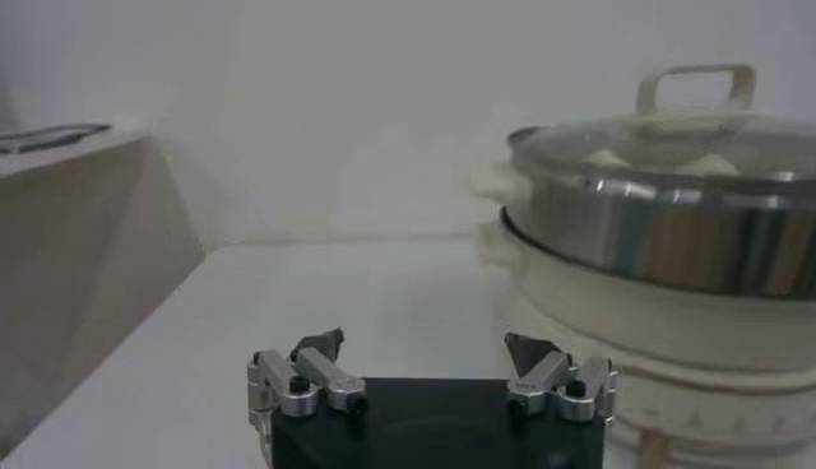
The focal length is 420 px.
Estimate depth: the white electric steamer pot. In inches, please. Its depth is about 10.0 inches.
